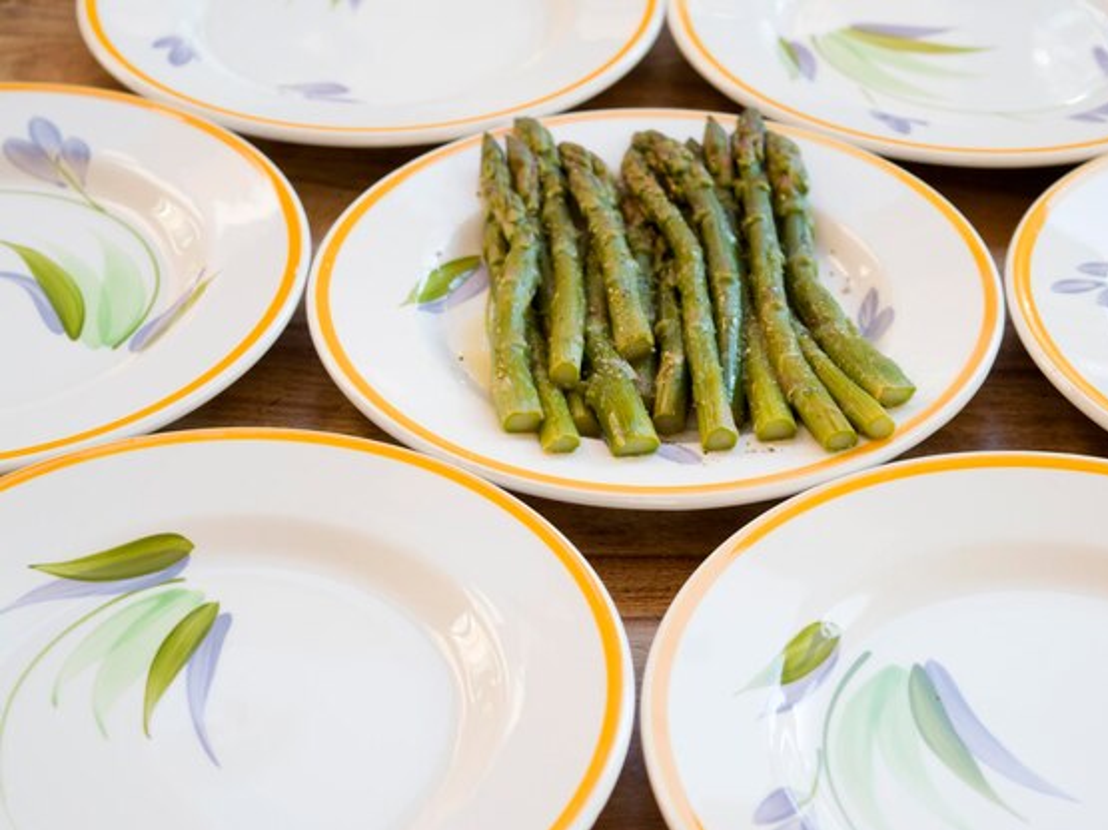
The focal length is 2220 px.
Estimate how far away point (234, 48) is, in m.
1.019
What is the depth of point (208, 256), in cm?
88.0
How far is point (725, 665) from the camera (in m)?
0.711
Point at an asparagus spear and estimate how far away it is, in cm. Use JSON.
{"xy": [773, 294], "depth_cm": 84.7}
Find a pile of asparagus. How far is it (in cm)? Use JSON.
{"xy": [669, 298], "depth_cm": 85.3}
